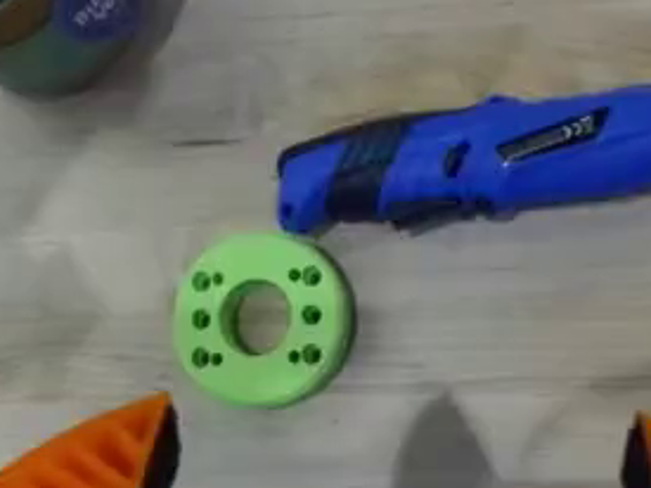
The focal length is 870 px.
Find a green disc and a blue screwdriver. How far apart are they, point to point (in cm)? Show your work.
Green disc: pixel (271, 380), depth ≈ 42.0 cm
Blue screwdriver: pixel (500, 157), depth ≈ 38.4 cm
Offset across the image ≈ 14.5 cm
Depth offset = 42.0 - 38.4 = 3.6 cm
Distance = √(offset across the image² + depth offset²) = √(14.5² + 3.6²) = 14.9 cm
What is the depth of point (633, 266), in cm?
40.8
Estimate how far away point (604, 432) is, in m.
0.41
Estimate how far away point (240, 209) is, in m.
0.45
